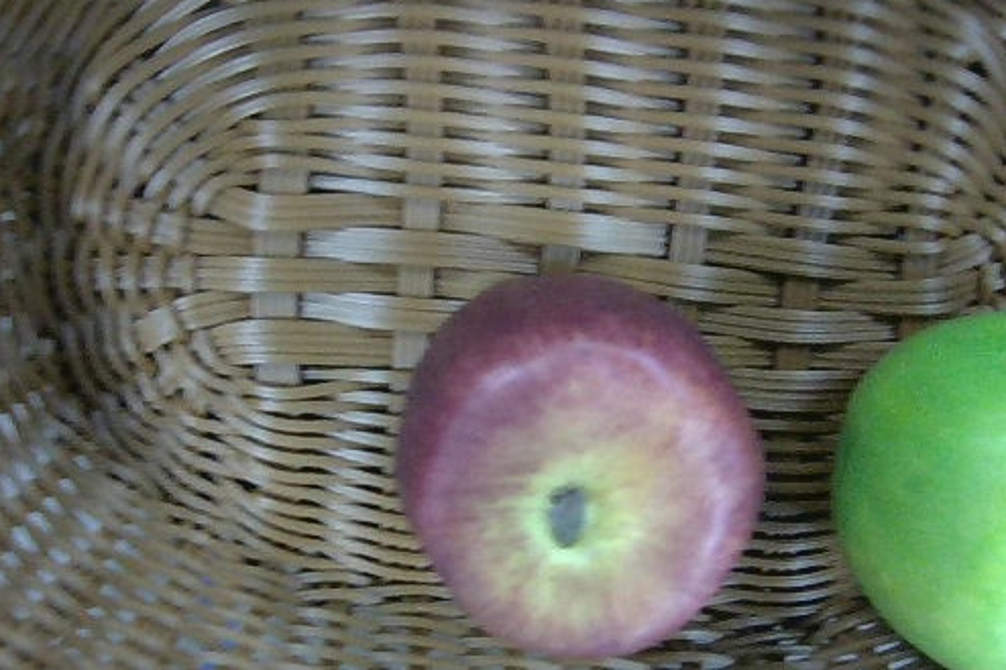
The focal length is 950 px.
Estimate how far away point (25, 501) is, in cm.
22.1
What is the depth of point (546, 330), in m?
0.18
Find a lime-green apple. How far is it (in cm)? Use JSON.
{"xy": [980, 451], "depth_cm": 18.5}
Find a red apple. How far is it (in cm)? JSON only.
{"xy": [581, 461], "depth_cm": 17.4}
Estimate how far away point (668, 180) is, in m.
0.23
